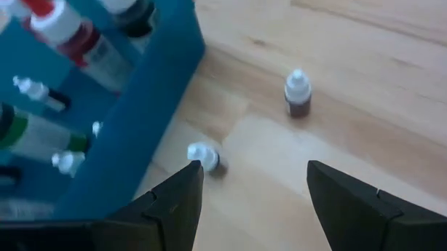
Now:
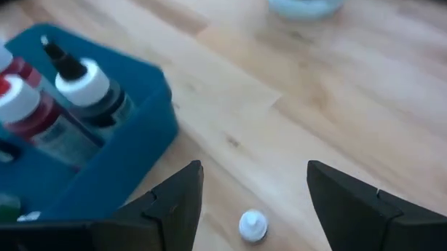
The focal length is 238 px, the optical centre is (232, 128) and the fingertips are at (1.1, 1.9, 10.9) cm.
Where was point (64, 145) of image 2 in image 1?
[110, 66]
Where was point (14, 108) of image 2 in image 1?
[60, 28]
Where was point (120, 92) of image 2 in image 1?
[149, 0]
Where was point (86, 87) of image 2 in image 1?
out of view
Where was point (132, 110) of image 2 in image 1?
[162, 21]
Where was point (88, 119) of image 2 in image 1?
[126, 29]
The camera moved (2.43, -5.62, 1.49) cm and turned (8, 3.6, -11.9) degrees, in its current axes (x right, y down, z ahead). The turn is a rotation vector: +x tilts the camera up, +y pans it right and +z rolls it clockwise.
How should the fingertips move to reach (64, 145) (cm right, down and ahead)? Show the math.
Same point in image 1: (110, 66)
Lens distortion: small
Without the rotation = (110, 66) rotated by (-8, -3.6, 11.9) degrees = (107, 74)
Disparity in y = 74 - 145 = -71 px
Pixels from centre = 74 - 128 = -54 px
Depth = (focal length × move down - pixels from centre × move ahead) / disparity = (238 × (-5.62) - (-54) × 1.49) / (-71) = (-1337.56 - (-80.46)) / (-71) = -1257.1 / (-71) = 17.7 cm
Right of the camera ≈ -12.7 cm
Down from the camera ≈ 1.3 cm
From the fingertips = (right, down, depth) - fingertips = (-12.7, 1.3, 17.7) - (1.1, 1.9, 10.9) = (-13.8, -0.6, 6.8) cm
Would the fingertips close on that exact spot? no
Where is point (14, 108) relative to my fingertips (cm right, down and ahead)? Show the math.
Same point in image 1: (60, 28)
Lens distortion: small
Without the rotation = (60, 28) rotated by (-8, -3.6, 11.9) degrees = (68, 28)
Disparity in y = 28 - 108 = -80 px
Pixels from centre = 28 - 128 = -100 px
Depth = (focal length × move down - pixels from centre × move ahead) / disparity = (238 × (-5.62) - (-100) × 1.49) / (-80) = (-1337.56 - (-149)) / (-80) = -1188.56 / (-80) = 14.9 cm
Right of the camera ≈ -13.8 cm
Down from the camera ≈ -1.3 cm
From the fingertips = (right, down, depth) - fingertips = (-13.8, -1.3, 14.9) - (1.1, 1.9, 10.9) = (-14.9, -3.2, 4.0) cm
Would the fingertips close on that exact spot? no
